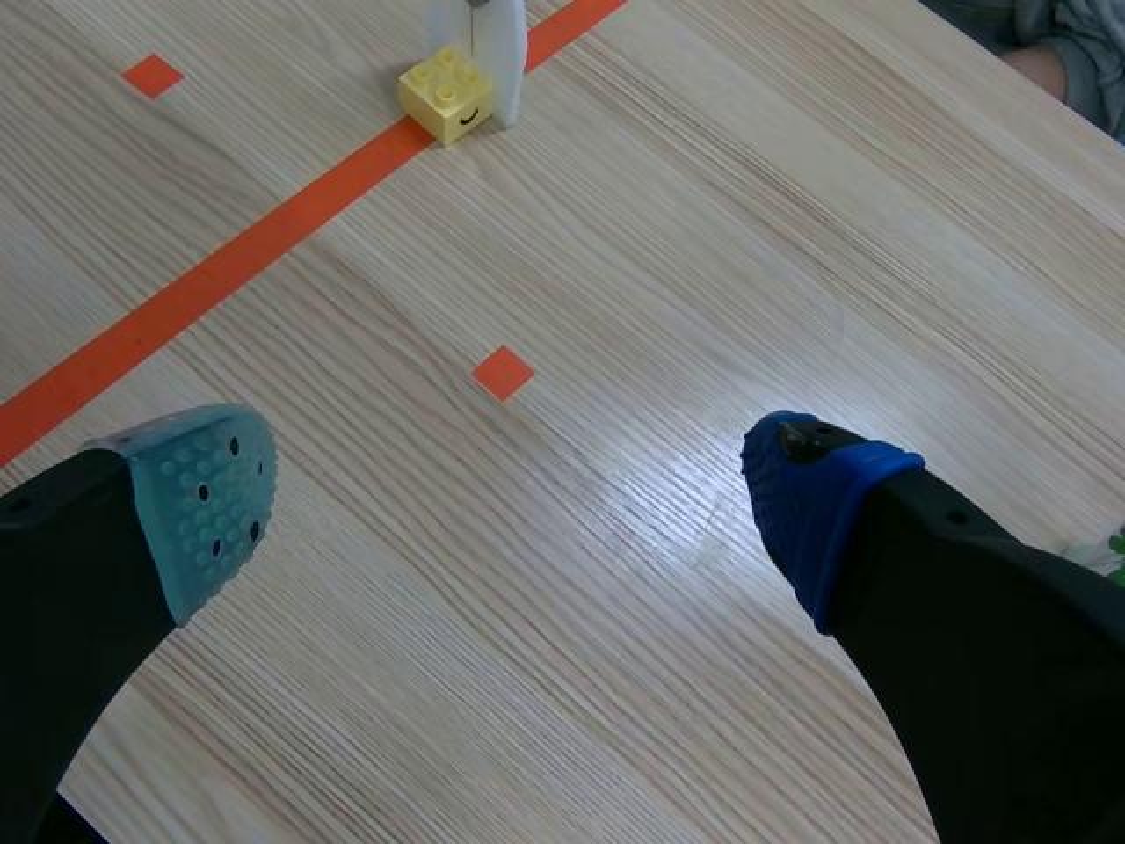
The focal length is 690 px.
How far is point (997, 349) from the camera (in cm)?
35.6
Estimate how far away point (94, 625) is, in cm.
8.6
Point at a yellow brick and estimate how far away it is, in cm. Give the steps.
Position in the image: (443, 92)
Endpoints: (418, 122), (473, 68)
Apparent size = sqrt((473 - 418)**2 + (122 - 68)**2) = 77 px
Physical size ~ 3.7 cm
Depth = focal length * physical size / apparent size = 690 * 3.7 / 77 = 33.2 cm
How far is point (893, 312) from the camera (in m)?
0.35
